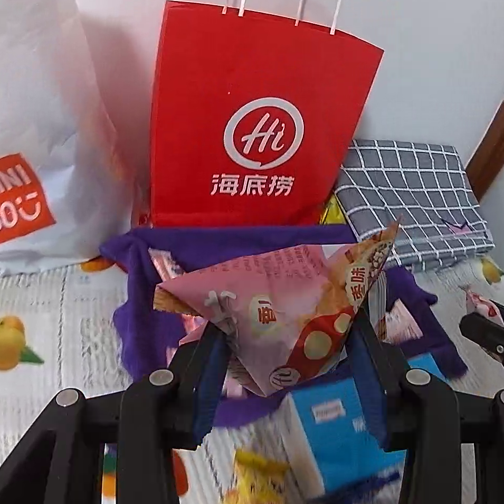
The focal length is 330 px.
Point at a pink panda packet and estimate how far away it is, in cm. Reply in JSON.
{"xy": [286, 305], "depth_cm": 10.1}
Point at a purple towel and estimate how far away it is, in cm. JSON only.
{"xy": [149, 332], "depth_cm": 26.8}
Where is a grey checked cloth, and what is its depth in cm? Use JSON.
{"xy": [418, 184], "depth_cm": 54.2}
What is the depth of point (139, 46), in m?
0.296
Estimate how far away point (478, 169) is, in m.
0.664
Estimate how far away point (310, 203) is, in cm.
41.6
